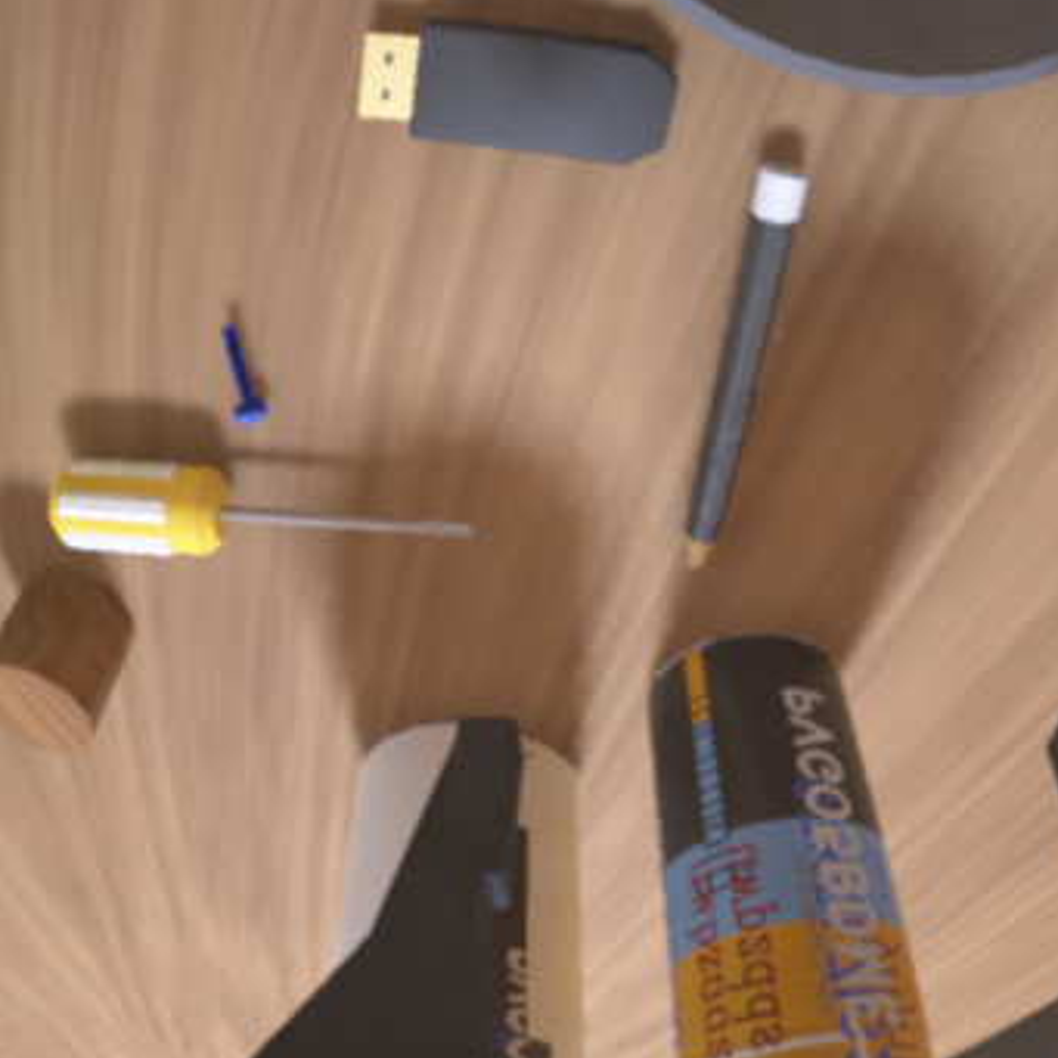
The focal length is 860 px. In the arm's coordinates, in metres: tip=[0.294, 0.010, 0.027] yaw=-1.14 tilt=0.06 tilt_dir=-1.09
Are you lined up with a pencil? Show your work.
Pencil: at (743, 352)
Going straight down, the gripper lands at: (724, 406)
Offset right in the picture ≈ 0.002 m
Offset up in the picture ≈ 0.012 m
Picture right, in the arm's axes = (cos(yaw), sin(yaw)) = (cos(-1.14), sin(-1.14)) = (0.418, -0.909)
Picture up, in the arm's axes = (-sin(yaw), cos(yaw)) = (0.909, 0.418)
Move = offset right * picture right + offset up * picture up = 0.002 * (0.418, -0.909) + 0.012 * (0.909, 0.418) = (0.012, 0.003) m
New position = tip + move = (0.294, 0.010) + (0.012, 0.003) = (0.306, 0.013) m
Distance to move = sqrt(0.012^2 + 0.003^2) = 0.012 m
Lined up (within 0.02 m)? 0.012 < 0.02, so yes
